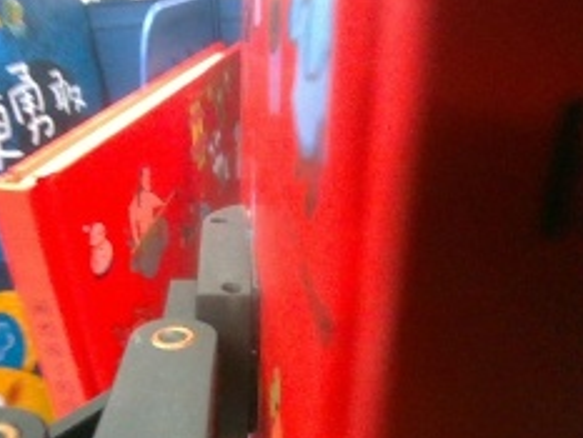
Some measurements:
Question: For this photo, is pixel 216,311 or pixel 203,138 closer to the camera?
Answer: Pixel 216,311.

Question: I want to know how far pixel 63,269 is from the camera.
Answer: 117 mm.

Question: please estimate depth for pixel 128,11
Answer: 267 mm.

